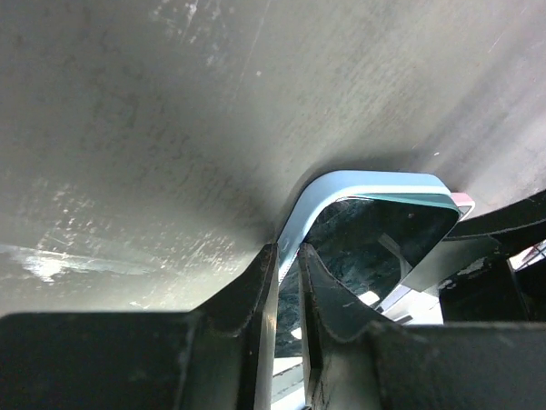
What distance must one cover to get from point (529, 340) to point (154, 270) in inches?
4.32

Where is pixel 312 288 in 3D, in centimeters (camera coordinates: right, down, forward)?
(1.1, 2.2, 9.5)

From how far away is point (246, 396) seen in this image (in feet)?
0.215

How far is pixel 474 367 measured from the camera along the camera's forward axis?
0.030 meters

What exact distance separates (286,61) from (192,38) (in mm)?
25

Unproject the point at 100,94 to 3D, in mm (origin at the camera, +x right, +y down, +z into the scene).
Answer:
(-33, -21, 68)

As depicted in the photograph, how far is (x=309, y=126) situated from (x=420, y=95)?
5.1 cm

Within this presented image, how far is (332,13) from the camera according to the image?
8.3 centimetres

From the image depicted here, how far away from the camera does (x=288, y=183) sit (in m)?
0.125

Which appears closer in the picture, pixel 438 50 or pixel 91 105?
pixel 91 105

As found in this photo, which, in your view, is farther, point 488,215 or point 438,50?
point 488,215

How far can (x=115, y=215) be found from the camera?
0.305 feet

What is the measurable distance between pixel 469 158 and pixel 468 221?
4.4cm

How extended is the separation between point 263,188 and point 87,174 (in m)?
0.055

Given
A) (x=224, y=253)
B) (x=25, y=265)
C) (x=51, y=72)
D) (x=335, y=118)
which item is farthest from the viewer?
(x=224, y=253)

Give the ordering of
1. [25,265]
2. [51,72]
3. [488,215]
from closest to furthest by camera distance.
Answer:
1. [51,72]
2. [25,265]
3. [488,215]

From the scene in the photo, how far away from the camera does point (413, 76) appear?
0.119 m

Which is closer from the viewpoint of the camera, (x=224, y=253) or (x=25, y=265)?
(x=25, y=265)

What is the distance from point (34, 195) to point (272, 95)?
59 millimetres

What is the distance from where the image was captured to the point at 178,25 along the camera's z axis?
67mm

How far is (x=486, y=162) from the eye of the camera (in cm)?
23.6

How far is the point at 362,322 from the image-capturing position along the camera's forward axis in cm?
7.2

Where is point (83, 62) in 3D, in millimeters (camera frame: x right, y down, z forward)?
(-33, -25, 63)
